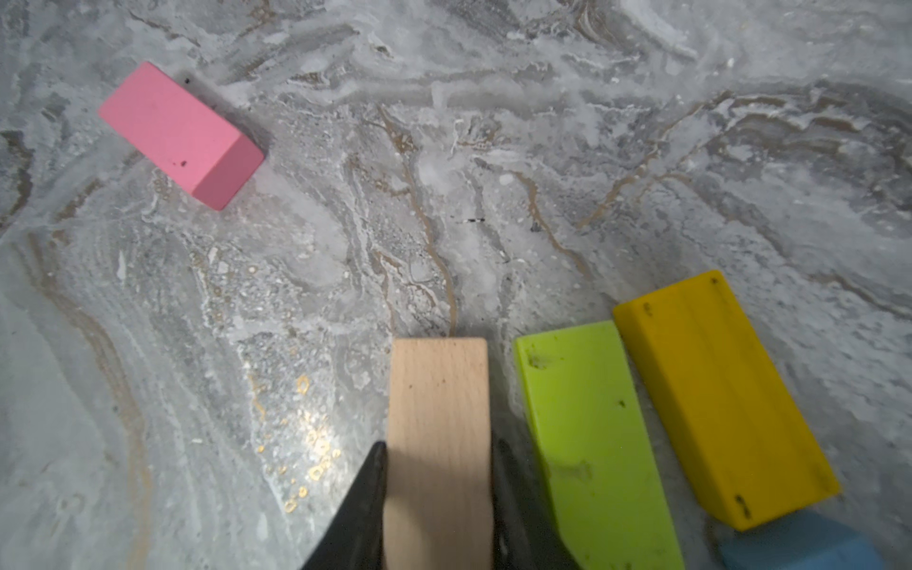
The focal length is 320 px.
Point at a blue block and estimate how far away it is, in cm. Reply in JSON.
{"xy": [799, 543], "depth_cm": 8.0}
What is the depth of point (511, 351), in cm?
10.5
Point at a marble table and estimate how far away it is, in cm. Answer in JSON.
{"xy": [493, 147], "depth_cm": 12.3}
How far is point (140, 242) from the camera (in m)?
0.123
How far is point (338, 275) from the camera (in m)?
0.115
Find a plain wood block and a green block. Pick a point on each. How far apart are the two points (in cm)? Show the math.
Plain wood block: at (438, 394), depth ≈ 8.9 cm
Green block: at (587, 444), depth ≈ 8.6 cm
Difference in the image plane ≈ 4.2 cm
Depth difference = 8.9 - 8.6 = 0.3 cm
Total distance = sqrt(difference in the image plane^2 + depth difference^2) = sqrt(4.2^2 + 0.3^2) = 4.2 cm
